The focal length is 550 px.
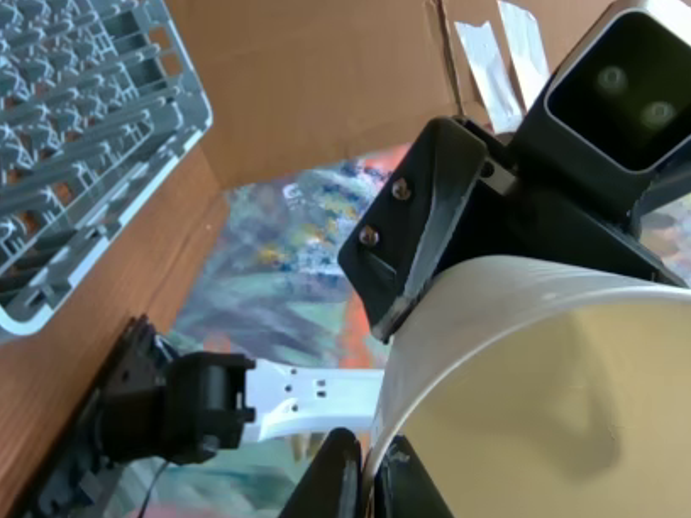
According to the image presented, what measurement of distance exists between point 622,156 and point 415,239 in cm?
8.8

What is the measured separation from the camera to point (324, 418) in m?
0.479

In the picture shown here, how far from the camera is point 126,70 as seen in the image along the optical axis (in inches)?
26.88

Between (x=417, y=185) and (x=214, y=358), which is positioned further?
(x=214, y=358)

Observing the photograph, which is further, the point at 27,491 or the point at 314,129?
the point at 314,129

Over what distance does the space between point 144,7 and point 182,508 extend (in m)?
1.239

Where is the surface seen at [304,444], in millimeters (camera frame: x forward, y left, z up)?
(1297, 96, -436)

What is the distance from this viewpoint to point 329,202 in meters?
0.997

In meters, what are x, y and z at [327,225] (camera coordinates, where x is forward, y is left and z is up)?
(1.021, 0.031, 0.061)

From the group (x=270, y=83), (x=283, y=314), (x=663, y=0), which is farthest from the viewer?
(x=283, y=314)

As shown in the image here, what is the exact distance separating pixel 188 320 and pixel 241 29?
1.940 feet

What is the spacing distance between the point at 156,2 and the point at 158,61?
0.231 feet

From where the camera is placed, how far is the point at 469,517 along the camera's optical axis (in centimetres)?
12.5

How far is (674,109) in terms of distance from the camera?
167 mm

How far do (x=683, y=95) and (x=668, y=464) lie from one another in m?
0.113

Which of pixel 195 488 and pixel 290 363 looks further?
pixel 195 488

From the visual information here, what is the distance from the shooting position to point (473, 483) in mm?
129

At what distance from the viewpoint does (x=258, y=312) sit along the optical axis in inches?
44.49

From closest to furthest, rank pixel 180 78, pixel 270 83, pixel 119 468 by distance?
pixel 119 468 < pixel 180 78 < pixel 270 83

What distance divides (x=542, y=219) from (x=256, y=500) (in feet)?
4.593

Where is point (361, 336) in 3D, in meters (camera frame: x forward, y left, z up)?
(1.139, -0.035, -0.159)

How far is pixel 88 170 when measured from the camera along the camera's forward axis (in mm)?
579

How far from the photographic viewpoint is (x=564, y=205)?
0.192 meters
